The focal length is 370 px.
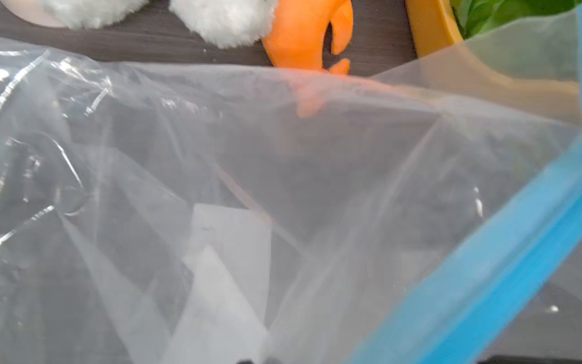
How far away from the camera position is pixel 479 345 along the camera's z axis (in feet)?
0.242

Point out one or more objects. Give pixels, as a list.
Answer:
- clear zipper bag (113,197)

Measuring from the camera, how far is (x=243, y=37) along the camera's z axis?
228 millimetres

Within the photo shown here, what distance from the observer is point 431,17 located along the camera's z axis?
308 mm

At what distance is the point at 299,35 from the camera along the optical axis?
0.288m

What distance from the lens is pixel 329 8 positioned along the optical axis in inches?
11.66

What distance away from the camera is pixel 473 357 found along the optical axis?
73 millimetres

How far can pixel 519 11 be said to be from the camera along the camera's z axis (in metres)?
0.286
